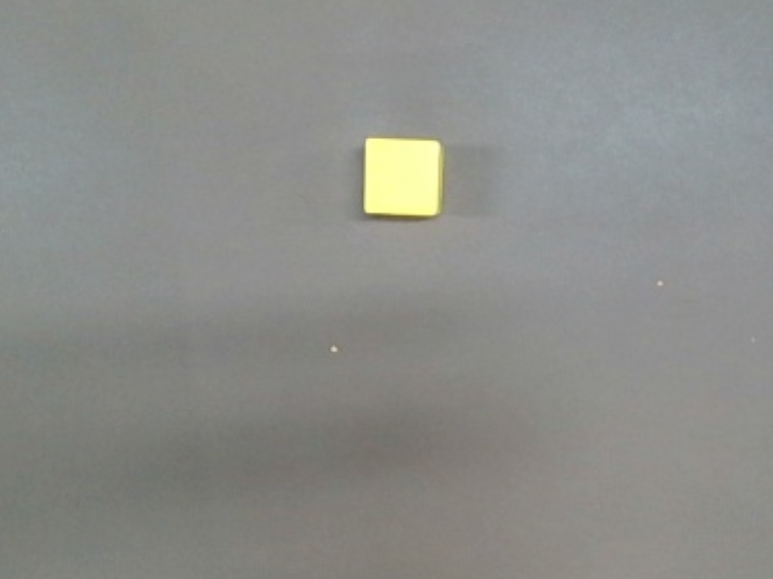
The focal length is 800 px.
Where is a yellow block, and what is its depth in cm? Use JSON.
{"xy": [402, 178], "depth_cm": 52.7}
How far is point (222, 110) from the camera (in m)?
0.58
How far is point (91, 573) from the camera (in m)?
0.63
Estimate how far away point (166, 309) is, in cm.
59.8
